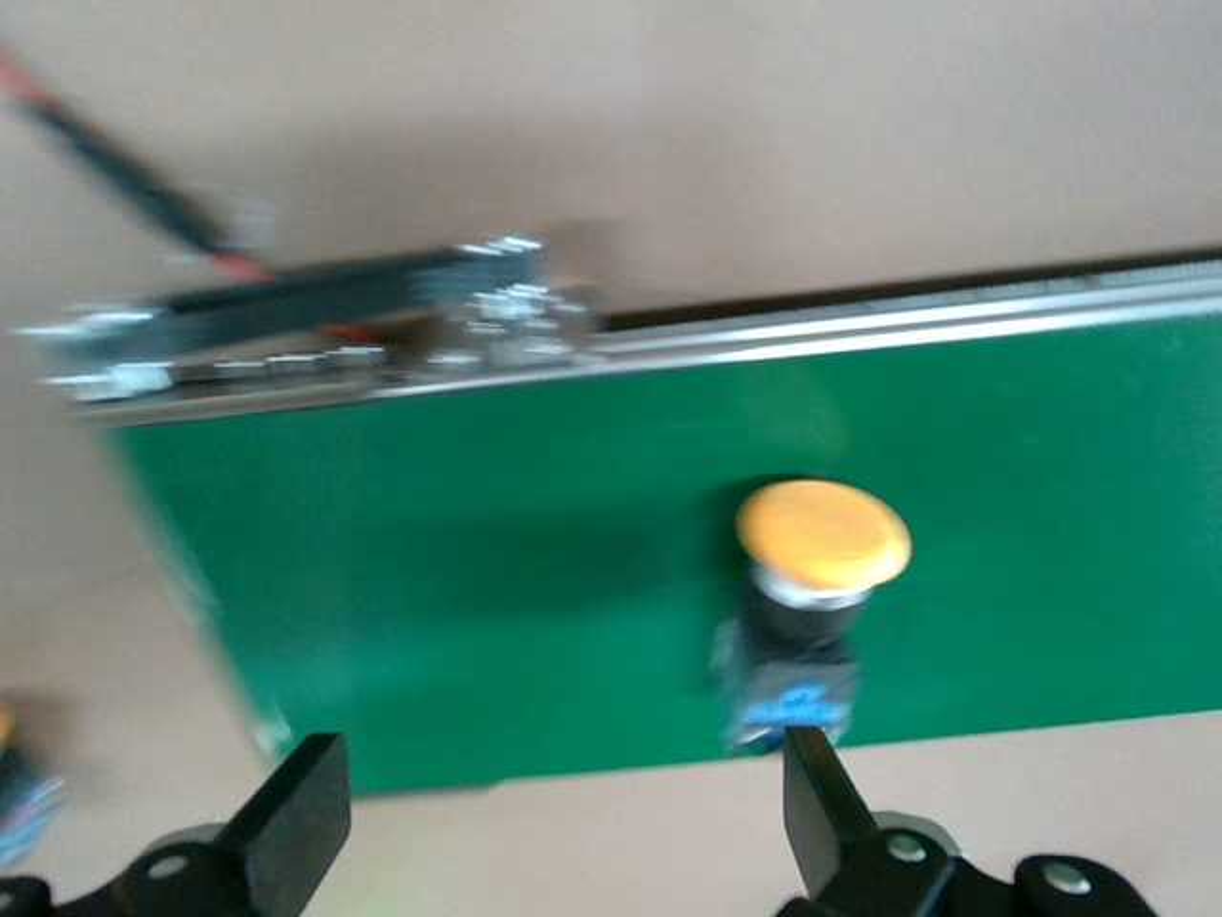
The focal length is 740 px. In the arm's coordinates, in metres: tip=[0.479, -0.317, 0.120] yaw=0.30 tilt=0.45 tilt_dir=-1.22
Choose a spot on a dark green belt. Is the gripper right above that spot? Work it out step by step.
Dark green belt: at (478, 575)
Spot straight below the gripper: (574, 576)
Error right in the image ~ -0.028 m
Error up in the image ~ 0.000 m
Image right, in the arm's axes = (cos(yaw), sin(yaw)) = (cos(0.30), sin(0.30)) = (0.955, 0.296)
Image up, in the arm's axes = (-sin(yaw), cos(yaw)) = (-0.296, 0.955)
Move = error right * image right + error up * image up = -0.028 * (0.955, 0.296) + 0.000 * (-0.296, 0.955) = (-0.027, -0.008) m
Goal = tip + move = (0.479, -0.317) + (-0.027, -0.008) = (0.452, -0.325) m
Distance to move = sqrt((-0.027)**2 + (-0.008)**2) = 0.028 m
Lined up (within 0.02 m)? 0.028 >= 0.02, so no
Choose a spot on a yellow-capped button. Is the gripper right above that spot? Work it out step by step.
Yellow-capped button: at (820, 539)
Spot straight below the gripper: (574, 576)
Error right in the image ~ 0.066 m
Error up in the image ~ 0.019 m
Image right, in the arm's axes = (cos(yaw), sin(yaw)) = (cos(0.30), sin(0.30)) = (0.955, 0.296)
Image up, in the arm's axes = (-sin(yaw), cos(yaw)) = (-0.296, 0.955)
Move = error right * image right + error up * image up = 0.066 * (0.955, 0.296) + 0.019 * (-0.296, 0.955) = (0.057, 0.038) m
Goal = tip + move = (0.479, -0.317) + (0.057, 0.038) = (0.536, -0.279) m
Distance to move = sqrt(0.057**2 + 0.038**2) = 0.069 m
Lined up (within 0.02 m)? 0.069 >= 0.02, so no
